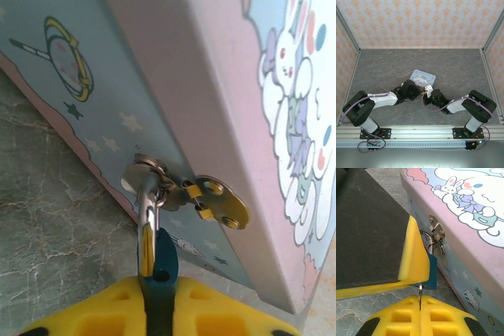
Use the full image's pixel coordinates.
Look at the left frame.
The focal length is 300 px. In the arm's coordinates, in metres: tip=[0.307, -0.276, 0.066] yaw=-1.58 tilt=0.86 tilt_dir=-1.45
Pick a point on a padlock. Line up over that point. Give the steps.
Padlock: at (162, 268)
Spot straight below the gripper: (64, 240)
Offset right in the picture ≈ -0.005 m (measured in the arm's xy plane; from this camera angle, the point appears right of the landing spot)
Offset up in the picture ≈ 0.017 m (measured in the arm's xy plane; from this camera angle, the point appears below the landing spot)
Picture right, in the arm's axes = (cos(yaw), sin(yaw)) = (cos(-1.58), sin(-1.58)) = (-0.009, -1.000)
Picture up, in the arm's axes = (-sin(yaw), cos(yaw)) = (1.000, -0.009)
Move = offset right × picture right + offset up × picture up = -0.005 × (-0.009, -1.000) + 0.017 × (1.000, -0.009) = (0.017, 0.005) m
Goal = tip + move = (0.307, -0.276) + (0.017, 0.005) = (0.324, -0.271) m
Length of the move = √(0.017² + 0.005²) = 0.018 m
Lined up before moving (within 0.02 m)? 0.018 < 0.02, so yes
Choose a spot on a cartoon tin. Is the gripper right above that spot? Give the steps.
Cartoon tin: at (221, 92)
Spot straight below the gripper: (64, 240)
Offset right in the picture ≈ -0.006 m (measured in the arm's xy plane; from this camera angle, the point appears right of the landing spot)
Offset up in the picture ≈ 0.062 m
Picture right, in the arm's axes = (cos(yaw), sin(yaw)) = (cos(-1.58), sin(-1.58)) = (-0.009, -1.000)
Picture up, in the arm's axes = (-sin(yaw), cos(yaw)) = (1.000, -0.009)
Move = offset right × picture right + offset up × picture up = -0.006 × (-0.009, -1.000) + 0.062 × (1.000, -0.009) = (0.062, 0.005) m
Goal = tip + move = (0.307, -0.276) + (0.062, 0.005) = (0.369, -0.271) m
Length of the move = √(0.062² + 0.005²) = 0.062 m
Lined up (within 0.02 m)? 0.062 ≥ 0.02, so no
